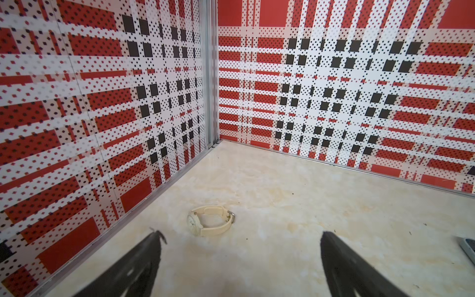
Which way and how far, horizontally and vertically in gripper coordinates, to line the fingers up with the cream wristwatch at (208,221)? 52 millimeters left; 138 millimeters down
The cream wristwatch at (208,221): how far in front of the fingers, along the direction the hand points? 134 millimeters
